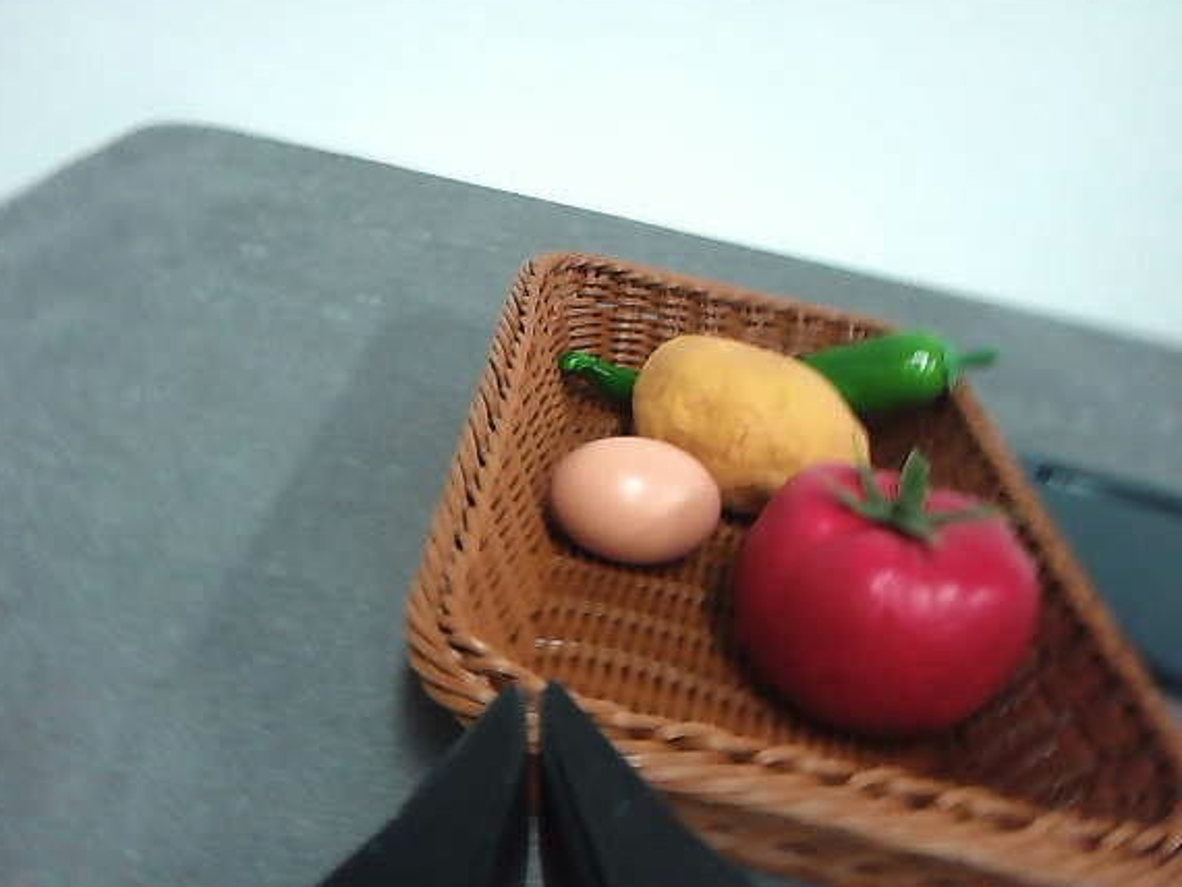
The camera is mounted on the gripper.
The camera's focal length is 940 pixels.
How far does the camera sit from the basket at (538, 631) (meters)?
approx. 0.292 meters
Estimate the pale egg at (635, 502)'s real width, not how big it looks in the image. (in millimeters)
approx. 60 millimeters
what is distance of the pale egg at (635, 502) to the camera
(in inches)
approx. 12.1 inches
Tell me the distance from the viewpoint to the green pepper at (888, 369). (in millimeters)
approx. 384 millimeters
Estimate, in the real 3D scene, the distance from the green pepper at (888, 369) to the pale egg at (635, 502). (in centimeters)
approx. 14.5 centimeters
